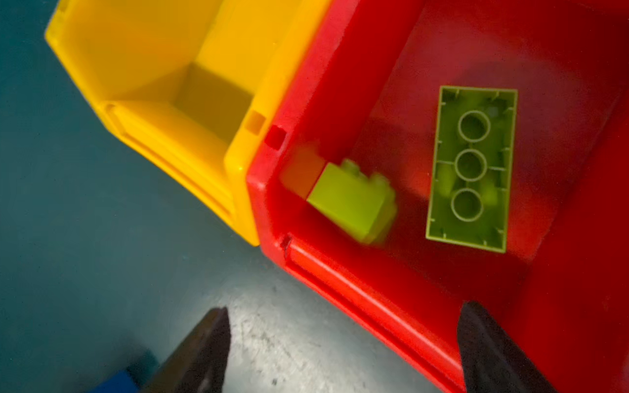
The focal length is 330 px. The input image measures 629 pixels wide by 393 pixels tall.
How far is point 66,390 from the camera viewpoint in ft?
0.860

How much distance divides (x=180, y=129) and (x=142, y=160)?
0.214 ft

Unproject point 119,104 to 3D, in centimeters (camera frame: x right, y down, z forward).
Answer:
(-10.3, -4.7, 17.5)

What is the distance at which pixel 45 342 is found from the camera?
0.880ft

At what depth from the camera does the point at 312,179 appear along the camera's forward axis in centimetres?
14.3

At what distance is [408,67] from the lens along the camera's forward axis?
0.163 meters

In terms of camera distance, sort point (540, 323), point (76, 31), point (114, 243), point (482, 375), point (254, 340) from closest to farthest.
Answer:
point (482, 375), point (540, 323), point (76, 31), point (254, 340), point (114, 243)

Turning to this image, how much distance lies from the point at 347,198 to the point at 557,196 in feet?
0.313

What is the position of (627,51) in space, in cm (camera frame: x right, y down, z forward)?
(13.9, -6.0, 13.1)

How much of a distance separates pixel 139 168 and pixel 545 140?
24.1cm

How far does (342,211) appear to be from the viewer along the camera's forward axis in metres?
0.144

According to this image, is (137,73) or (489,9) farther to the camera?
(137,73)

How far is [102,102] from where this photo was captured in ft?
0.566

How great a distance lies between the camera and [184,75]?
204mm

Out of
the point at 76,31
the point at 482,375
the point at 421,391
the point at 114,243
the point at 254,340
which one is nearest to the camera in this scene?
the point at 482,375

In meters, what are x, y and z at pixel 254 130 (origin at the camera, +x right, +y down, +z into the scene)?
(-0.020, -0.022, 0.113)

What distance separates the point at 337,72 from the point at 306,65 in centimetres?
1.2

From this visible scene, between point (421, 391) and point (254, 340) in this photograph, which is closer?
point (421, 391)

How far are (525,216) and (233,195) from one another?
0.131 m

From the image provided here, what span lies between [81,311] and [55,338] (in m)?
0.030

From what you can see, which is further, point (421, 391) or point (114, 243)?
point (114, 243)

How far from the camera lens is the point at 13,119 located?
27.5cm

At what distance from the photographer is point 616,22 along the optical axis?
5.16 inches
